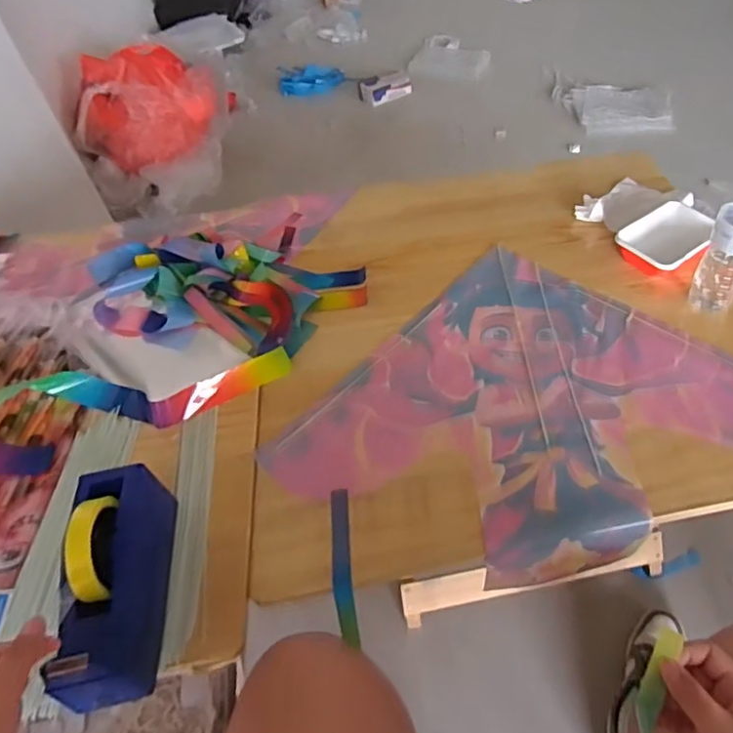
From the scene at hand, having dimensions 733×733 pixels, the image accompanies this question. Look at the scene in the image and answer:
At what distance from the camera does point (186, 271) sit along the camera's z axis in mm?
1010

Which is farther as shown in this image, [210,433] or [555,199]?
[555,199]

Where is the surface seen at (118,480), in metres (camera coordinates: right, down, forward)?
(-0.245, 0.112, 0.663)

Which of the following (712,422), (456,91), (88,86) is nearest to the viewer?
(712,422)

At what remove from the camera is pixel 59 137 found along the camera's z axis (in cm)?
164.4

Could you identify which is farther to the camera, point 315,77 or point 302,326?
point 315,77

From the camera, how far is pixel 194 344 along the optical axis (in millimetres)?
922

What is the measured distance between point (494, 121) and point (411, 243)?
139.2cm

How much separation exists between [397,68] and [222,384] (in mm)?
2134

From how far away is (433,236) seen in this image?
1003 millimetres

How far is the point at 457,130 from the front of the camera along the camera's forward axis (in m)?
2.125

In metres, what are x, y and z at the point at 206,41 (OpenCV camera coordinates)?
(-0.667, -1.400, 2.522)

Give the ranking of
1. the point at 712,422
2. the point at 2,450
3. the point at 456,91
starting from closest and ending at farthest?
the point at 712,422 < the point at 2,450 < the point at 456,91

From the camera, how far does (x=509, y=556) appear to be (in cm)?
68.1

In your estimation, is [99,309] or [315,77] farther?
[315,77]

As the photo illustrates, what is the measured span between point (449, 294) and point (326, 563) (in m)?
0.438

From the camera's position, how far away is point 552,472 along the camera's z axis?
0.706 metres

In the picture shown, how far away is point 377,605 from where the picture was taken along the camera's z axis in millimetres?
1096

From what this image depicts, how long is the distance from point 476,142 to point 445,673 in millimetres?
1719

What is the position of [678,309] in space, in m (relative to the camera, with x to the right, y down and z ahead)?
(0.491, -0.089, 0.841)

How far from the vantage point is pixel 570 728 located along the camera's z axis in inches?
37.35

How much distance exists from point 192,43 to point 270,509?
2.423m

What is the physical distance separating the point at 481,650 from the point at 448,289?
0.619 meters
